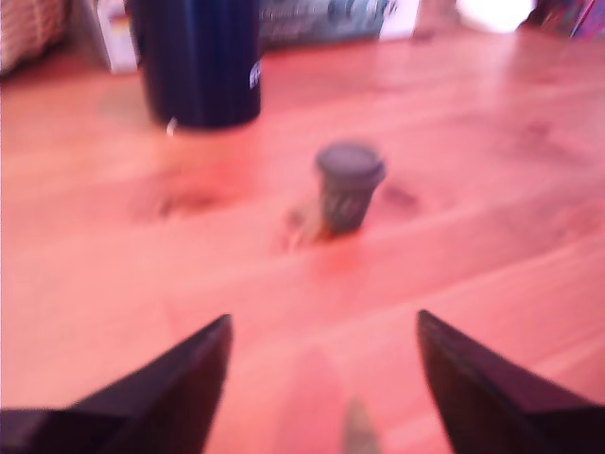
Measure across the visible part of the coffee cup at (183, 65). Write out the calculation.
True size ≈ 7.7 cm
Endpoints: (138, 65), (259, 65)
Size in the image = 259 - 138 = 121 px
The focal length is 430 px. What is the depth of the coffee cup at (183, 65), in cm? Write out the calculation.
Depth = focal length · true size / size in the image = 430 · 7.7 / 121 = 27.4 cm
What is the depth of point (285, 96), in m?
0.340
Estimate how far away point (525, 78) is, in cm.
39.0
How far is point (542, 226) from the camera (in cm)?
23.9
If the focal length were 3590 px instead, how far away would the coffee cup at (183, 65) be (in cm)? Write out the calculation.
Depth = focal length · true size / size in the image = 3590 · 7.7 / 121 = 228.5 cm
